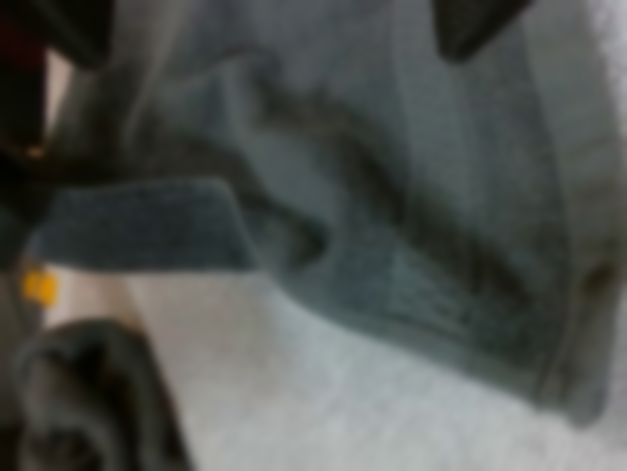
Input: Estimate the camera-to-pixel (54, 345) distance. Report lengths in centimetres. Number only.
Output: 39.1
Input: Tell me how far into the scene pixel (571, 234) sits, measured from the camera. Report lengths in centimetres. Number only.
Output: 17.5
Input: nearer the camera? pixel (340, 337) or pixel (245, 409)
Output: pixel (340, 337)
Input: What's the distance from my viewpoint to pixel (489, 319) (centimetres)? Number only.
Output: 18.7
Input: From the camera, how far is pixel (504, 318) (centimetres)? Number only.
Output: 18.4
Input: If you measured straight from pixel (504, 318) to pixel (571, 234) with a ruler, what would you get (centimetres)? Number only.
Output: 3.2
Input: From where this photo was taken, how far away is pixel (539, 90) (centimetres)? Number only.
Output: 18.5
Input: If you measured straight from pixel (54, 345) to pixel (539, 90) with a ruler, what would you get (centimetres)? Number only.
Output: 33.4
